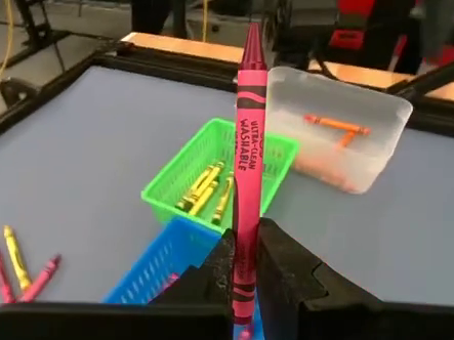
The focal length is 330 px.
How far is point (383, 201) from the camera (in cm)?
38.0
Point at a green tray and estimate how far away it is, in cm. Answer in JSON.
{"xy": [207, 150], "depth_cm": 40.6}
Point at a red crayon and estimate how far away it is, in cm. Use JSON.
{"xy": [43, 279], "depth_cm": 31.2}
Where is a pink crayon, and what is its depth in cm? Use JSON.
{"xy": [252, 72], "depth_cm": 9.0}
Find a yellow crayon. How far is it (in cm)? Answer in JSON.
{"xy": [10, 241], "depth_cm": 34.3}
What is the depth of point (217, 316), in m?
0.034
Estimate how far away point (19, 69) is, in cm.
241.4
